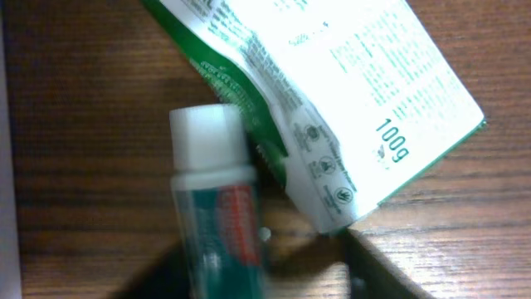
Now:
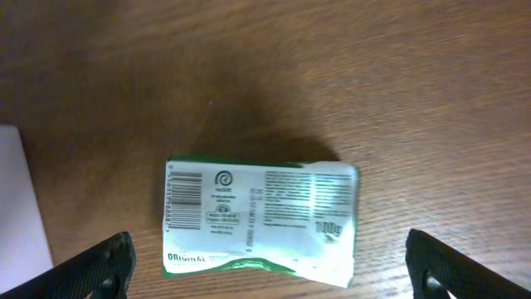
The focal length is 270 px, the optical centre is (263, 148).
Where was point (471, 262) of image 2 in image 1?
on the gripper
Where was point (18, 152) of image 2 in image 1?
out of view
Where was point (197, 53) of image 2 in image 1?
out of view
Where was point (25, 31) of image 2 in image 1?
out of view
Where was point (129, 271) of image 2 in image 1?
on the gripper
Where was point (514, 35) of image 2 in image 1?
out of view
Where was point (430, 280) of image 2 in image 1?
on the gripper
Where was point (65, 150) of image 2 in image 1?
out of view
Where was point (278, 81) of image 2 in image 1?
out of view
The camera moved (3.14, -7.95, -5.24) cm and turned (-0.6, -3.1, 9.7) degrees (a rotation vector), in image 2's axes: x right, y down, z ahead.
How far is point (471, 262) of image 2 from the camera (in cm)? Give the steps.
In image 1: it moves with the camera, so can't triangulate
Depth: about 6.9 cm
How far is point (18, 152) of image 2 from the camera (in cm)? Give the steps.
In image 1: out of view, so can't triangulate
Depth: about 14.7 cm
